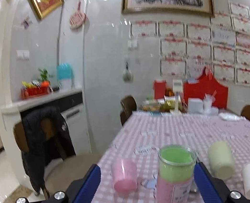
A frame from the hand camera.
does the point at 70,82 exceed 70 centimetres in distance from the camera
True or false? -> True
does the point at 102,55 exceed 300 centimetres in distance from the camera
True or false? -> False
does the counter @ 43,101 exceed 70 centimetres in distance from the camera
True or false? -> True
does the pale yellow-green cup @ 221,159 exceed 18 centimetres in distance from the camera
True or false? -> True
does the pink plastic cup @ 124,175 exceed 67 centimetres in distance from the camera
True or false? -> False
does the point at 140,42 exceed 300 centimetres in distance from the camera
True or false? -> False
